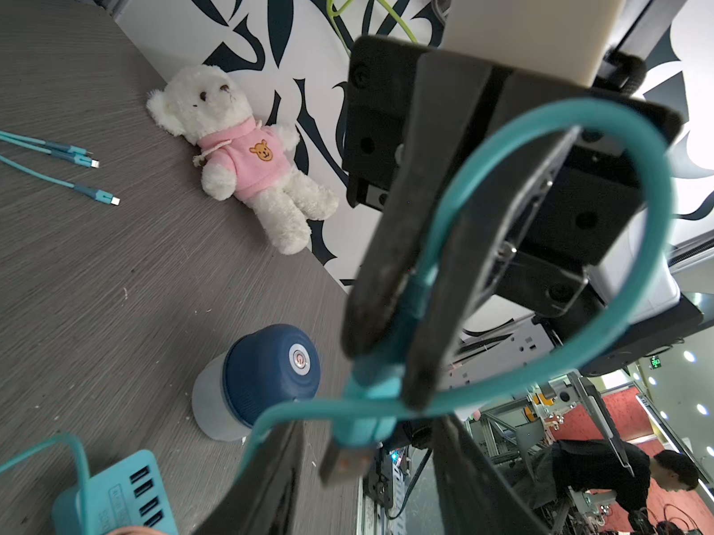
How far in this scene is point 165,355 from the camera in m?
0.314

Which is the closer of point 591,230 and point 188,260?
point 591,230

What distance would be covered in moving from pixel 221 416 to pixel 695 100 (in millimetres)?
879

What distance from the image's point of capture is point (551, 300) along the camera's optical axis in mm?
106

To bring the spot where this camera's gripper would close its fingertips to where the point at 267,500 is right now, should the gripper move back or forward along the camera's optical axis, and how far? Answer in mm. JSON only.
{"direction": "back", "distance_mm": 30}

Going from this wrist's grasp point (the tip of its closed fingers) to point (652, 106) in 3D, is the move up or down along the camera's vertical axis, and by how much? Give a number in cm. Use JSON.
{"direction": "up", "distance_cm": 8.9}

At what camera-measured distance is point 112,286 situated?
0.301 meters

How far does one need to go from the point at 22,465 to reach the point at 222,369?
130 mm

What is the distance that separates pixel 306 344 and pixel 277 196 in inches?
11.00

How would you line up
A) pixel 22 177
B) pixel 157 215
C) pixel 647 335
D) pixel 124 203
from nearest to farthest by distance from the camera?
pixel 22 177
pixel 647 335
pixel 124 203
pixel 157 215

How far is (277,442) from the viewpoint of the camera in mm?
79

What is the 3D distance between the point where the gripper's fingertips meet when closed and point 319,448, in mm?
393

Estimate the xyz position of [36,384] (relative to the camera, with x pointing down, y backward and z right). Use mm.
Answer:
(80, -228, -234)

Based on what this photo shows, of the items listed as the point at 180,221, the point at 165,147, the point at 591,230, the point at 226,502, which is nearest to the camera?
the point at 226,502

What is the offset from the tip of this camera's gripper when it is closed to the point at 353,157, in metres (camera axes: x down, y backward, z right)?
(-0.091, -0.028, -0.004)

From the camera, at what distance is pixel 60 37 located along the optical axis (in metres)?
0.379

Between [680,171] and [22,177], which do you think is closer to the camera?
[22,177]

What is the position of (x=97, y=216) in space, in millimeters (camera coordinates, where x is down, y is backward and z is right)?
(-50, -319, -271)

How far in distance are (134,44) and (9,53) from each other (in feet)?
0.715

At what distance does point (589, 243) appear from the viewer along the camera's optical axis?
10.1cm

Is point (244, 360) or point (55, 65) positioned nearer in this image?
point (244, 360)

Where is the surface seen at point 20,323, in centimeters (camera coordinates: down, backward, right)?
(4.0, -23.5, -25.5)

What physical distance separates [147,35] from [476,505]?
2.474ft

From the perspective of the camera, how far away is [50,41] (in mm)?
365

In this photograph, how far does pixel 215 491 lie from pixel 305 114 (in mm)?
567

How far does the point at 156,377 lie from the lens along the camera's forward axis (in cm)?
29.8

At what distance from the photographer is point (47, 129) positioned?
31.6 cm
